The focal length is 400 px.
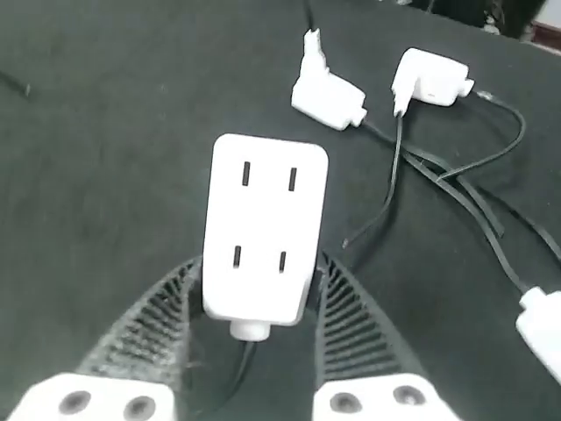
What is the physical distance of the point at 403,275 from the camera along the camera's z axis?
0.244 meters

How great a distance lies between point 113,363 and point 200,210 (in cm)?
19.2

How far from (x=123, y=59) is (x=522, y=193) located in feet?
1.096

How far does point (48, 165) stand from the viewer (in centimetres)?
29.1

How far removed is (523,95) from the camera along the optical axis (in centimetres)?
32.1

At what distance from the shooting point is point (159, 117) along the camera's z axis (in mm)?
314

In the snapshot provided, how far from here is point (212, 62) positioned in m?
0.347

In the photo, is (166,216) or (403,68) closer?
(166,216)

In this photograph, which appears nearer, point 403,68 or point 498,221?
point 498,221

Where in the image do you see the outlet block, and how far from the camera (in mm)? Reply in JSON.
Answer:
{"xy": [263, 203], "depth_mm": 107}

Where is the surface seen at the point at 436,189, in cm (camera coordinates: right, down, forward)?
(11.1, -1.1, 27.5)

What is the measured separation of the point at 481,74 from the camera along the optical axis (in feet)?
1.096

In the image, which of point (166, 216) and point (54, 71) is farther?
point (54, 71)

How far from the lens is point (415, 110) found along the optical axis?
315 mm

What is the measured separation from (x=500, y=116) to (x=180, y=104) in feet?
0.827

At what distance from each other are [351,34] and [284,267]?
315 mm

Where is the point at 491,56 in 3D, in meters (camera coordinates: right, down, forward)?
(0.187, -0.129, 0.346)

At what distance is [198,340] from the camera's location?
0.226m
